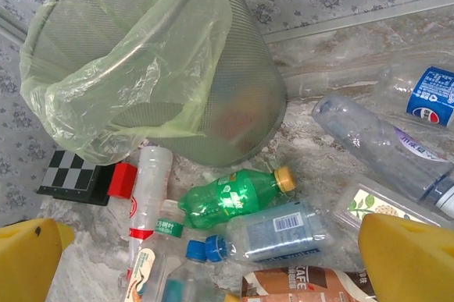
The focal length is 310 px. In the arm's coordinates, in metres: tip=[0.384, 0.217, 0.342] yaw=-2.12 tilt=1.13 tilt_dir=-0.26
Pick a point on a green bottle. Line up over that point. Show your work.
Green bottle: pixel (237, 197)
Spot straight below the gripper: (360, 294)
Offset right in the image ~ -0.111 m
Offset up in the image ~ 0.111 m
Image right, in the arm's axes = (cos(yaw), sin(yaw)) = (cos(-2.12), sin(-2.12)) = (-0.522, -0.853)
Image up, in the arm's axes = (-sin(yaw), cos(yaw)) = (0.853, -0.522)
Move = offset right * image right + offset up * image up = -0.111 * (-0.522, -0.853) + 0.111 * (0.853, -0.522) = (0.153, 0.037) m
New position = tip + move = (0.384, 0.217) + (0.153, 0.037) = (0.537, 0.254) m
Distance to move = sqrt(0.153**2 + 0.037**2) = 0.157 m
Lined up to begin with (within 0.02 m)? 0.157 >= 0.02, so no
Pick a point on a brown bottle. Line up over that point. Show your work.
Brown bottle: pixel (307, 283)
Spot straight below the gripper: (360, 294)
Offset right in the image ~ -0.044 m
Offset up in the image ~ 0.011 m
Image right, in the arm's axes = (cos(yaw), sin(yaw)) = (cos(-2.12), sin(-2.12)) = (-0.522, -0.853)
Image up, in the arm's axes = (-sin(yaw), cos(yaw)) = (0.853, -0.522)
Move = offset right * image right + offset up * image up = -0.044 * (-0.522, -0.853) + 0.011 * (0.853, -0.522) = (0.032, 0.032) m
New position = tip + move = (0.384, 0.217) + (0.032, 0.032) = (0.416, 0.249) m
Distance to move = sqrt(0.032**2 + 0.032**2) = 0.045 m
Lined up to begin with (within 0.02 m)? 0.045 >= 0.02, so no
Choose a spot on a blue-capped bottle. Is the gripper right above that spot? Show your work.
Blue-capped bottle: pixel (268, 236)
Spot straight below the gripper: (360, 294)
Offset right in the image ~ -0.078 m
Offset up in the image ~ 0.060 m
Image right, in the arm's axes = (cos(yaw), sin(yaw)) = (cos(-2.12), sin(-2.12)) = (-0.522, -0.853)
Image up, in the arm's axes = (-sin(yaw), cos(yaw)) = (0.853, -0.522)
Move = offset right * image right + offset up * image up = -0.078 * (-0.522, -0.853) + 0.060 * (0.853, -0.522) = (0.092, 0.035) m
New position = tip + move = (0.384, 0.217) + (0.092, 0.035) = (0.476, 0.252) m
Distance to move = sqrt(0.092**2 + 0.035**2) = 0.098 m
Lined up (within 0.02 m)? 0.098 >= 0.02, so no
